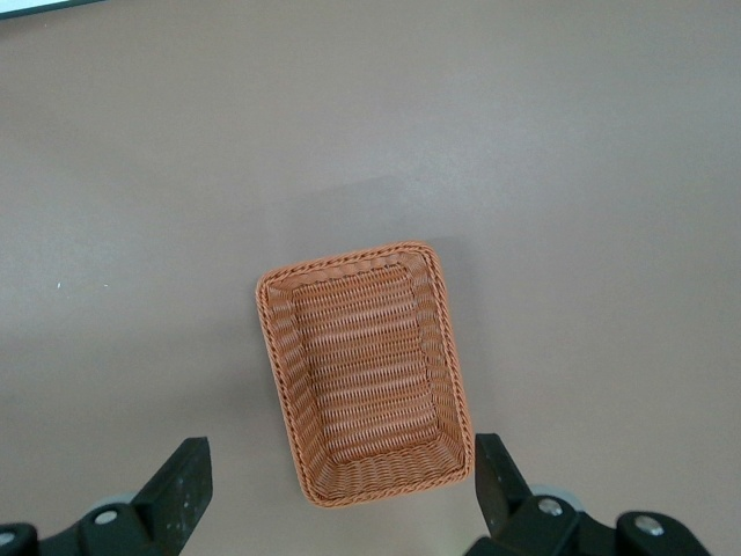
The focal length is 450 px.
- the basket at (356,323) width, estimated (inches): 9.6
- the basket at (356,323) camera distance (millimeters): 651
